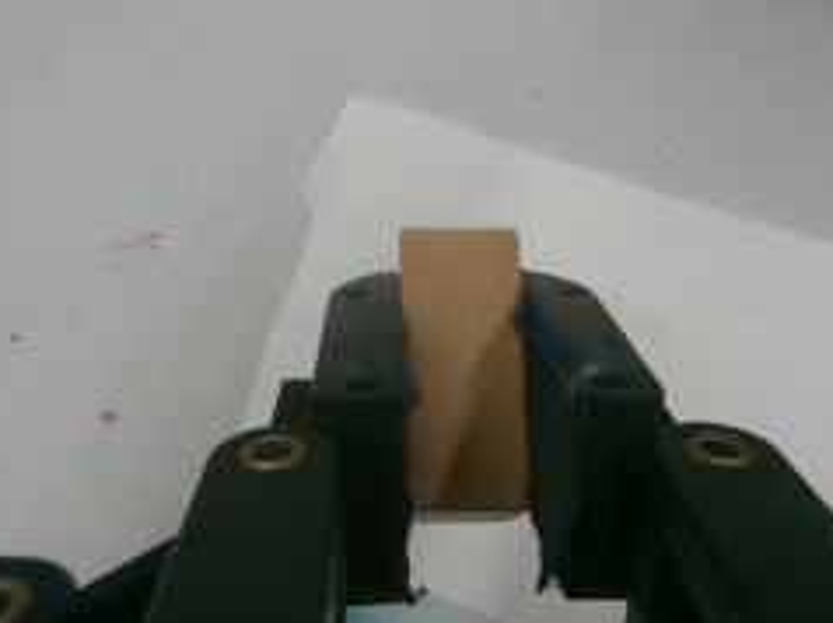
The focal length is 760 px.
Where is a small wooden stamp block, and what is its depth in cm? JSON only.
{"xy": [463, 362], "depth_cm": 10.1}
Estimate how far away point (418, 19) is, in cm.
19.9
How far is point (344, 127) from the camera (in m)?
0.19
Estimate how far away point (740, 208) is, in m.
0.18
